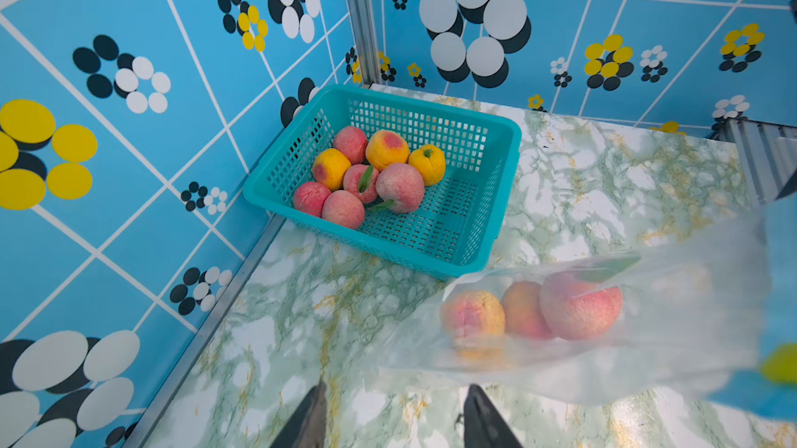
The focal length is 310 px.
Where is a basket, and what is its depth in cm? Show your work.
Location: (512, 140)
Endpoints: (282, 132), (505, 209)
Apparent size = √((505 - 282)² + (209 - 132)²) = 236 px
True size ≈ 35.5 cm
Distance from the camera = focal length × true size / apparent size = 310 × 35.5 / 236 = 46.6 cm
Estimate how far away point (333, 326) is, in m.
0.437
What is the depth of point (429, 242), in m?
0.489
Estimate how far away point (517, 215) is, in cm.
50.5
